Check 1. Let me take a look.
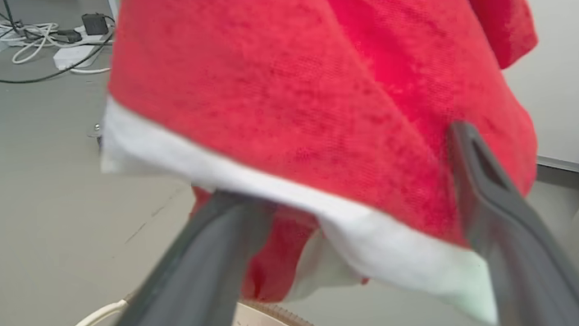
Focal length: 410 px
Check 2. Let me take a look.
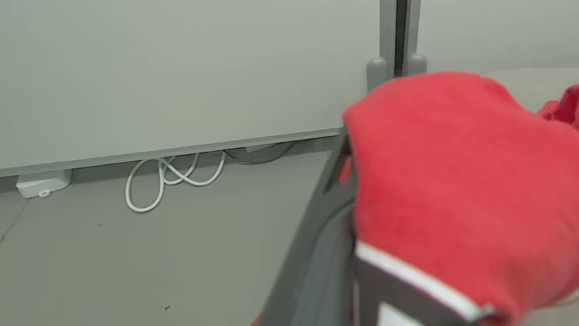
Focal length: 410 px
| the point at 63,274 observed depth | 0.791 m |
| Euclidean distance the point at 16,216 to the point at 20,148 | 0.143 m |
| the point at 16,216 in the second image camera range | 0.909 m |
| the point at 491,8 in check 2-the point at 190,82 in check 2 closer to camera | The point at 491,8 in check 2 |
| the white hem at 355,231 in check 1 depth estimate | 0.088 m |
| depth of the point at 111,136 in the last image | 0.849 m |
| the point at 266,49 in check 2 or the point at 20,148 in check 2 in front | The point at 266,49 in check 2 |
